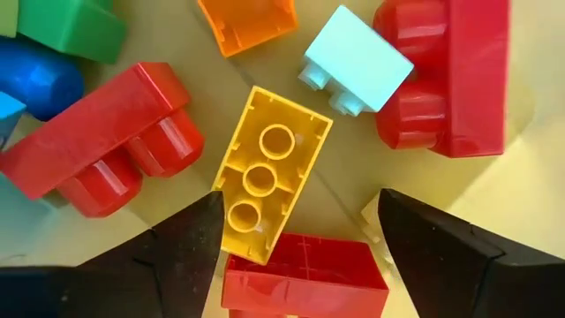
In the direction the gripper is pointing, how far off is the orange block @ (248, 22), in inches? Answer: I'd say 0.8 in.
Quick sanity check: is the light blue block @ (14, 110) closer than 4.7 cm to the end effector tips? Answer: No.
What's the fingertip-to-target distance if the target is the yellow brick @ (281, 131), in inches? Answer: Around 1.2 in, I'd say.
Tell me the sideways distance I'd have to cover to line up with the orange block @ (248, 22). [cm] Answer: 2.3 cm to the left, more or less.
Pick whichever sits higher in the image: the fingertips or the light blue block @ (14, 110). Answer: In the image, the light blue block @ (14, 110) appears higher than the fingertips.
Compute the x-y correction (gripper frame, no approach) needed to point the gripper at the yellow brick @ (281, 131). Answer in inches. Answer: It's 0.4 in to the left and 1.1 in up in the gripper's frame.
